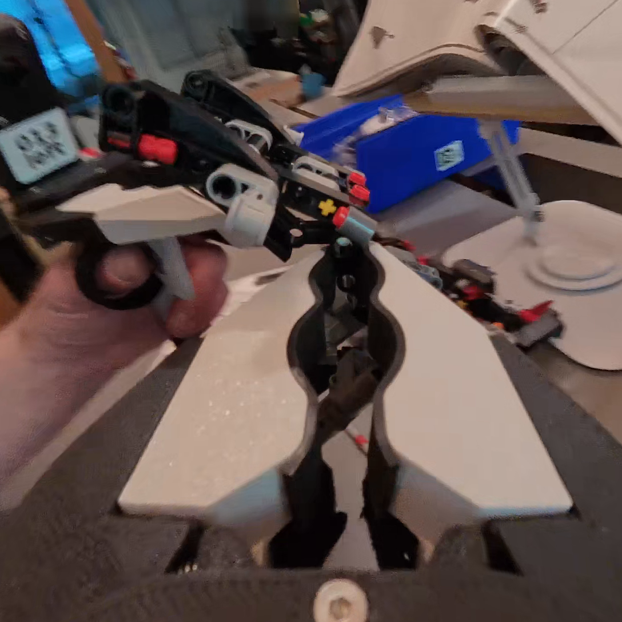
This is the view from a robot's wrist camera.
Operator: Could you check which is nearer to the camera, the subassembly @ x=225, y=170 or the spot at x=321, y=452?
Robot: The subassembly @ x=225, y=170
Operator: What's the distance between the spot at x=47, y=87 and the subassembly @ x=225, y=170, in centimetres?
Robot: 20.4 cm
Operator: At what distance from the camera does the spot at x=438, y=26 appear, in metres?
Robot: 0.328 m
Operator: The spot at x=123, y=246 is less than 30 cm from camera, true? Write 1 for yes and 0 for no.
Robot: 1
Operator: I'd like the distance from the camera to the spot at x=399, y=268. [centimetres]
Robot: 11.5 cm
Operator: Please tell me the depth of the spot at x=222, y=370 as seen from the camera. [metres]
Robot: 0.088 m
